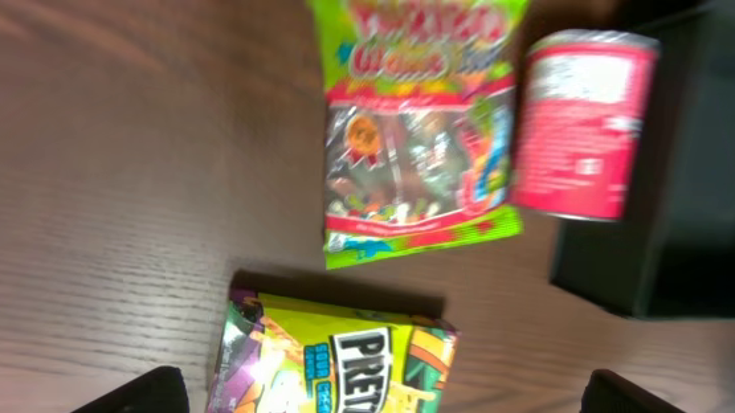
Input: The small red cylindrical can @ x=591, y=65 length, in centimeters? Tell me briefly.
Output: In real life, the small red cylindrical can @ x=591, y=65 is about 10.1 cm long.
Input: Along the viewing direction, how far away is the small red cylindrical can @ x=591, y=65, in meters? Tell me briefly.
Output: The camera is separated from the small red cylindrical can @ x=591, y=65 by 0.233 m.
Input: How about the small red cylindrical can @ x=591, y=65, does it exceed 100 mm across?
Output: no
